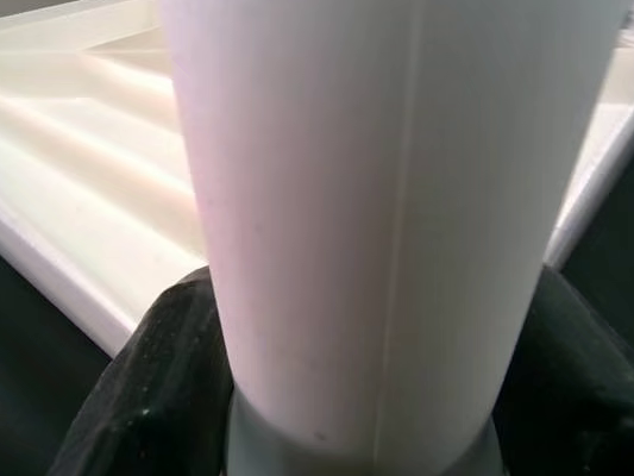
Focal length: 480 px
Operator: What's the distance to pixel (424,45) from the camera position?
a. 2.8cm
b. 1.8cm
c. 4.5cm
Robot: c.
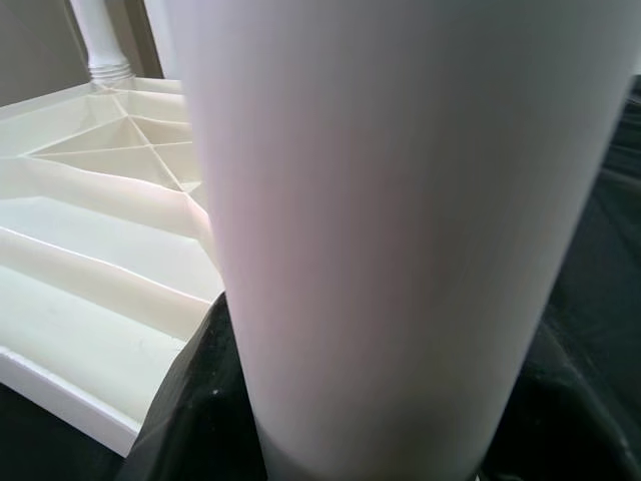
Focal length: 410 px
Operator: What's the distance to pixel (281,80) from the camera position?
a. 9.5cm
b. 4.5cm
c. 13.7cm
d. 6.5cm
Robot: b.
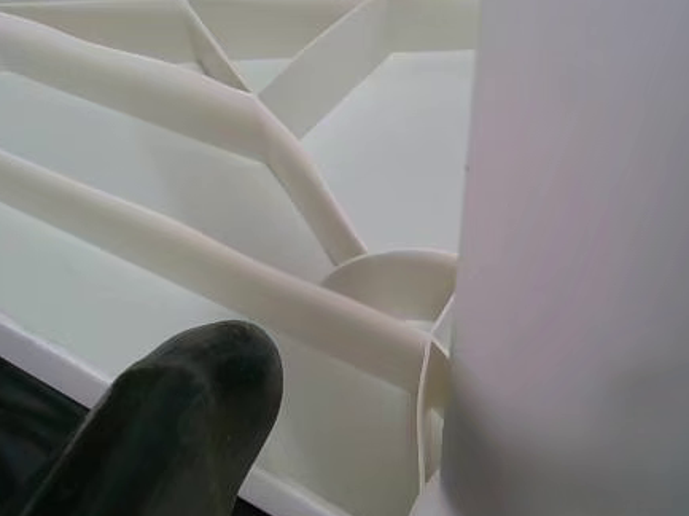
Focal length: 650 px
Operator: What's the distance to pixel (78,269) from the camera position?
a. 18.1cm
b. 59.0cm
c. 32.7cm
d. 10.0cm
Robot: a.
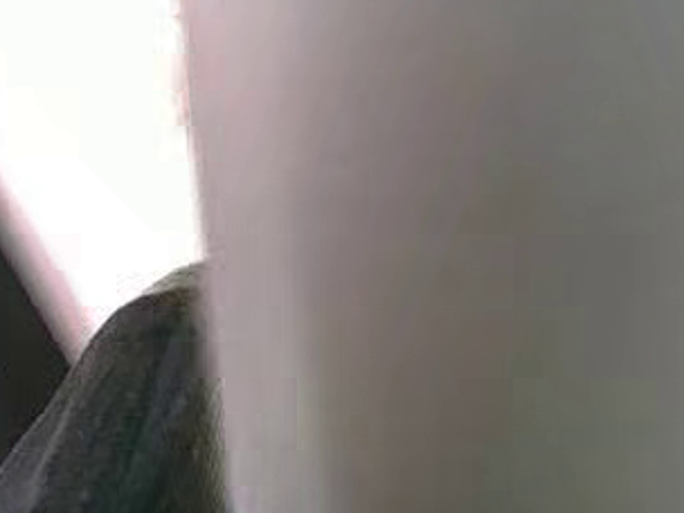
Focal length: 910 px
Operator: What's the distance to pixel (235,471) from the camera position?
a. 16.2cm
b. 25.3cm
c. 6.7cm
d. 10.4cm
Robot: c.
